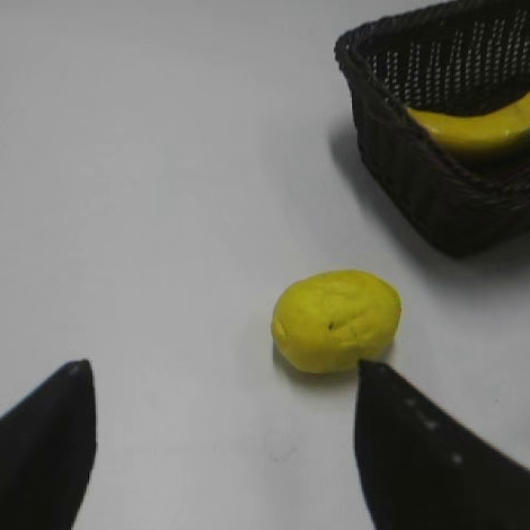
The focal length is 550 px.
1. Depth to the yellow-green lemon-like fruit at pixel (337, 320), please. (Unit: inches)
~12.8 inches
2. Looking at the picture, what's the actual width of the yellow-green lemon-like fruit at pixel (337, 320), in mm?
~76 millimetres
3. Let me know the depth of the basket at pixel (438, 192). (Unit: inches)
~14.3 inches
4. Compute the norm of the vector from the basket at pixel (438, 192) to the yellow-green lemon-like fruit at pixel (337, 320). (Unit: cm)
~11.5 centimetres
